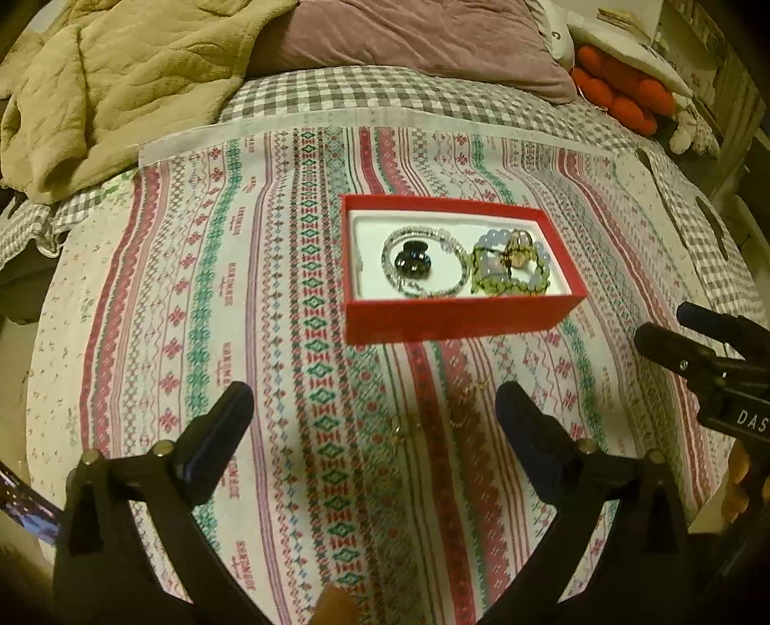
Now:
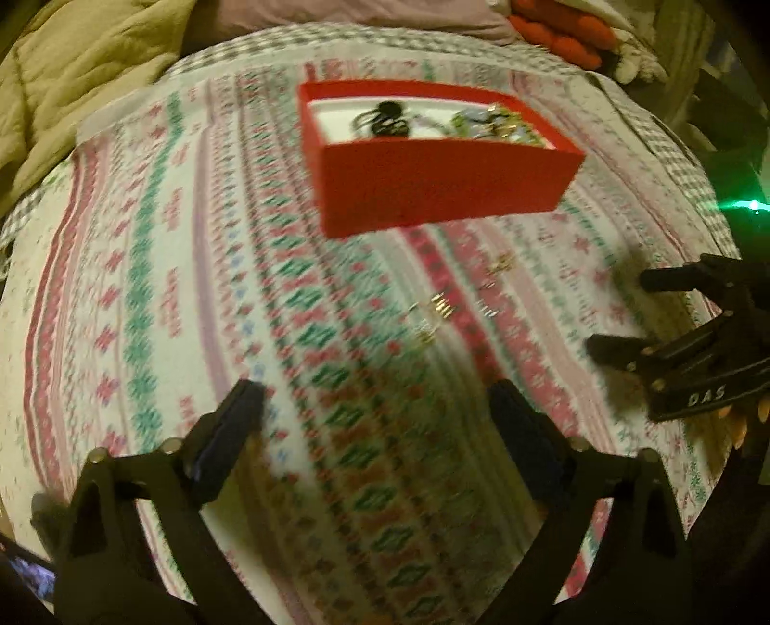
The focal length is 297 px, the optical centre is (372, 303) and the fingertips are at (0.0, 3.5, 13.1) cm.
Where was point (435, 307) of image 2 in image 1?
[413, 417]
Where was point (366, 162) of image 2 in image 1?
[383, 311]
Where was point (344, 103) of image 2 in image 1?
[382, 216]
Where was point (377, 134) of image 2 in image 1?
[401, 271]
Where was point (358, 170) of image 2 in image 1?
[376, 319]
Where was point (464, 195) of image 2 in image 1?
[464, 327]
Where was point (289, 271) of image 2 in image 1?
[315, 372]
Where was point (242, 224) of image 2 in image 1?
[285, 319]
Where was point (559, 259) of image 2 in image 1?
[535, 381]
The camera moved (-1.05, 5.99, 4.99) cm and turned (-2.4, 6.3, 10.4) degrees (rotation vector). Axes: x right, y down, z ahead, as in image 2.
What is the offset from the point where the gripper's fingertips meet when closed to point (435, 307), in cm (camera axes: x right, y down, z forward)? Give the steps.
Match in image 1: (413, 417)
Lens distortion: too large to triangulate
Depth ~ 13.9 cm
Right of the camera = (x - centre x) * depth / focal length = (435 - 372) * 13.9 / 297 = 2.9 cm
Down from the camera = (y - centre y) * depth / focal length = (307 - 303) * 13.9 / 297 = 0.2 cm
Offset = (right, down, depth) - fingertips = (2.9, 0.2, 13.9) - (0.0, 3.5, 13.1) = (2.9, -3.3, 0.8) cm
Would closing now pinch that exact spot? no
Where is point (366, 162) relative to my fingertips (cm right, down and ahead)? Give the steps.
Match in image 1: (383, 311)
Lens distortion: too large to triangulate
Depth ~ 11.8 cm
Right of the camera ~ -0.3 cm
Down from the camera ~ -6.1 cm
Offset = (right, down, depth) - fingertips = (-0.3, -6.1, 11.8) - (0.0, 3.5, 13.1) = (-0.3, -9.6, -1.3) cm
Would closing now pinch that exact spot? no
